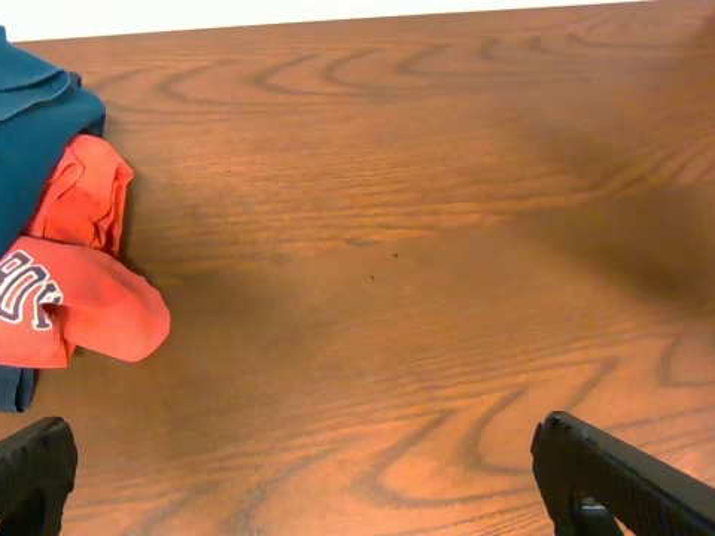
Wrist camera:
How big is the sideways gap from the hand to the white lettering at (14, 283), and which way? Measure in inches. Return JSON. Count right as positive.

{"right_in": -7.2}

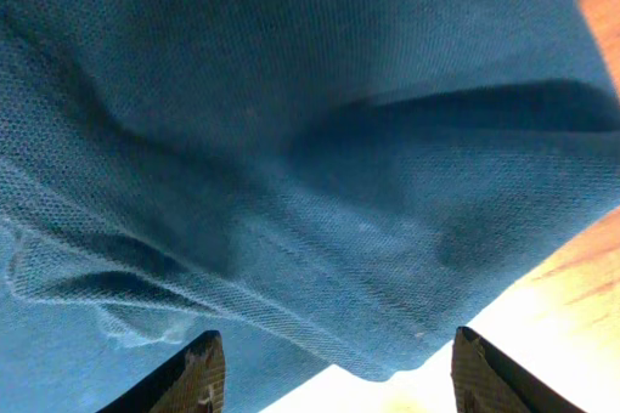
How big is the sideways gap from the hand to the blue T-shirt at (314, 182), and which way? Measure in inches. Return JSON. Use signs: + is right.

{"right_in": -0.3}

